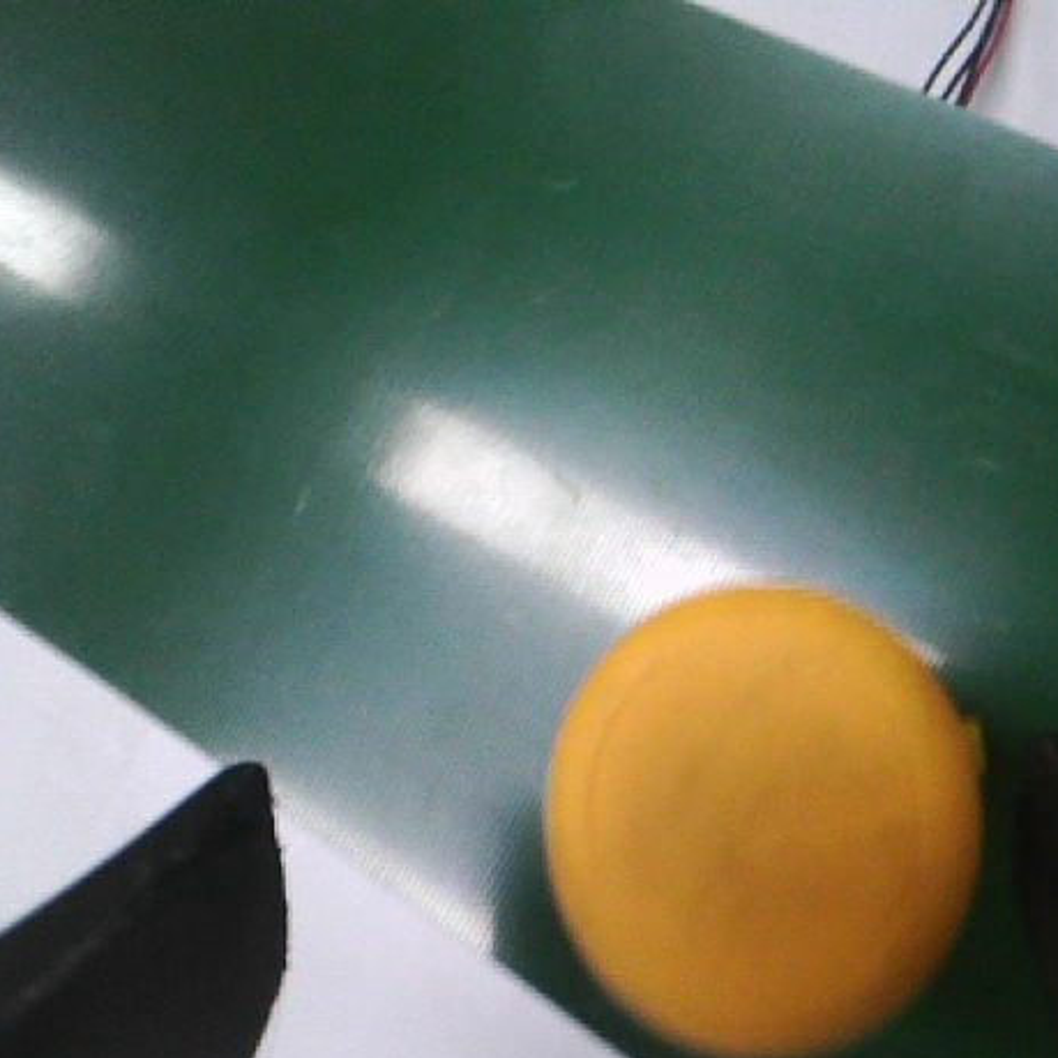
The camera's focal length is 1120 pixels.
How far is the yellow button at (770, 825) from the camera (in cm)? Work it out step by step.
Physical size ≈ 4.5 cm
Opposite edges: (547, 825), (980, 825)
Apparent size = 980 - 547 = 433 px
Depth = focal length × physical size / apparent size = 1120 × 4.5 / 433 = 11.6 cm
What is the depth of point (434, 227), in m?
0.194
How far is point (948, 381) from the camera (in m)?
0.170
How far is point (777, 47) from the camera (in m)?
0.186
